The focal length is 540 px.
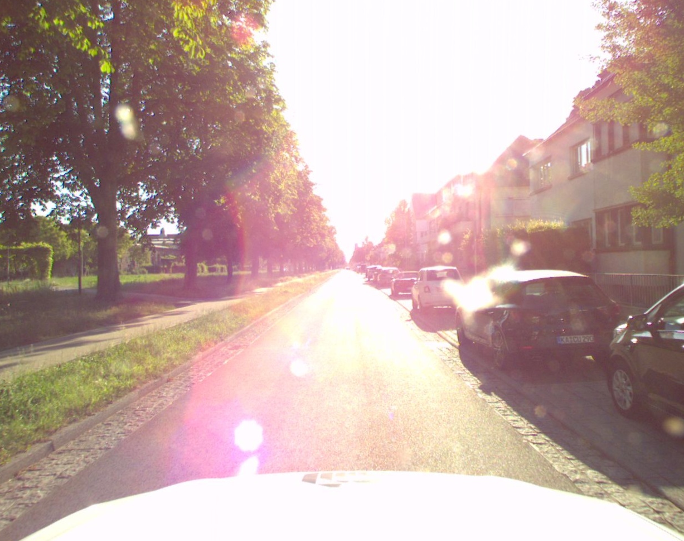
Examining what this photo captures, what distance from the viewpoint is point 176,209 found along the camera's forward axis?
28.1 m

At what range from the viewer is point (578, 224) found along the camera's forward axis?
19.6m

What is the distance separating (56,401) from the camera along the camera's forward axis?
611 cm

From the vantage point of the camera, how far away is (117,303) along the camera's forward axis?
1858 cm

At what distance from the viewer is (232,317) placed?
16.6 m

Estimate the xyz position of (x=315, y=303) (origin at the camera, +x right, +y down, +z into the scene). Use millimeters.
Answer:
(-1122, 1395, 23063)

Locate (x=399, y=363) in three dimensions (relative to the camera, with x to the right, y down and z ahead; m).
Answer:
(0.96, 1.51, 8.96)

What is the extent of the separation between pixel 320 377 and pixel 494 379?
2.44 metres

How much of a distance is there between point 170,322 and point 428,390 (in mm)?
9949

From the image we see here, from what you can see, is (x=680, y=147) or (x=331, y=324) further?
(x=331, y=324)

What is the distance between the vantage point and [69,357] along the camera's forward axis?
9164 millimetres

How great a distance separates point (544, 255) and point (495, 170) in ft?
79.4

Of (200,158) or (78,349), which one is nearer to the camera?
(78,349)

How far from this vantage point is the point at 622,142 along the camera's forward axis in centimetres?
1744

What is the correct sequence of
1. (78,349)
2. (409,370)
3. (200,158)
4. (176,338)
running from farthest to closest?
(200,158), (176,338), (78,349), (409,370)

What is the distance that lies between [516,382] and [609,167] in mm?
13480

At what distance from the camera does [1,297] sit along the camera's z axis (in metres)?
21.0

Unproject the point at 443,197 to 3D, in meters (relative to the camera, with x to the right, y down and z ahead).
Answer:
(10.94, -7.74, 58.17)

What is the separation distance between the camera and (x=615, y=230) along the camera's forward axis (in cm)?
1788

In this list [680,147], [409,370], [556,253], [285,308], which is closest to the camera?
[409,370]

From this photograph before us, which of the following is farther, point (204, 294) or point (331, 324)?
point (204, 294)

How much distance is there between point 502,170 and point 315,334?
3283cm

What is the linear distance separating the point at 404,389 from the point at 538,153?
74.4 ft
